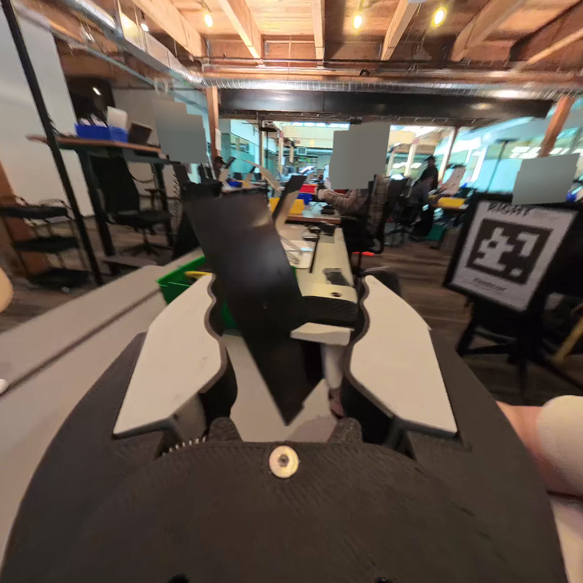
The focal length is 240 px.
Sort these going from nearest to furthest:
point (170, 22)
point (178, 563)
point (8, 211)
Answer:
point (178, 563) < point (8, 211) < point (170, 22)

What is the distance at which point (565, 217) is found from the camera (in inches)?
21.92

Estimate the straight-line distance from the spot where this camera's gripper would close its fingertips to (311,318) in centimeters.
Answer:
46.3

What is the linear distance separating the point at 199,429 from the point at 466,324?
7.952 feet

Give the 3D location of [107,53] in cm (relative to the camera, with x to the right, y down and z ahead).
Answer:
(-337.8, -436.4, 448.7)

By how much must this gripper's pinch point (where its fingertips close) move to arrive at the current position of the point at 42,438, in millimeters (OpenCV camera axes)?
(-326, 201, 177)

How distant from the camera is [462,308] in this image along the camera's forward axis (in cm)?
224.3

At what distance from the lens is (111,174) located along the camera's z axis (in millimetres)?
2572

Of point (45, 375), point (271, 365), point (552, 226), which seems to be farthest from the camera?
point (552, 226)

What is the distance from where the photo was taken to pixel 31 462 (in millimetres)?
294

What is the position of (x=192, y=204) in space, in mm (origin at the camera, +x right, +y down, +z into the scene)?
(-70, -62, 174)

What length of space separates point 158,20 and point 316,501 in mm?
6007

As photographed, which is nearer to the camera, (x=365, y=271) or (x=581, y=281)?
(x=365, y=271)

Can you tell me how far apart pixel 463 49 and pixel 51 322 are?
641.5 cm

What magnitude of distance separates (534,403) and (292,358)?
69.69 inches

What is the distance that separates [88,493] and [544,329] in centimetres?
161.0

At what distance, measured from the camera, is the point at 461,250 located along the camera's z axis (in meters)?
0.765

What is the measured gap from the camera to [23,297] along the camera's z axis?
2042mm

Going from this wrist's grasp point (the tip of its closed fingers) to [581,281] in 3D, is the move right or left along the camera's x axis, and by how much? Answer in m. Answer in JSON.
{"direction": "right", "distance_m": 1.197}

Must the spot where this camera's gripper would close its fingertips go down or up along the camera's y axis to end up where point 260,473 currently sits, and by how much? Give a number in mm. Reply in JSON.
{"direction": "down", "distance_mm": 44}

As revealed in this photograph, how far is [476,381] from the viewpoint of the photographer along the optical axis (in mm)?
71

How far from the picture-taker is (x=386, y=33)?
14.474 feet

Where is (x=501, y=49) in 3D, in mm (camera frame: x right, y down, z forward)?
(3969, -4565, 4617)

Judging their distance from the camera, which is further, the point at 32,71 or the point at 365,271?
the point at 32,71

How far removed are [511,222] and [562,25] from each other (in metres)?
6.034

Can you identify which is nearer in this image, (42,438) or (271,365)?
(271,365)

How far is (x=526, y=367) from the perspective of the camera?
4.321 feet
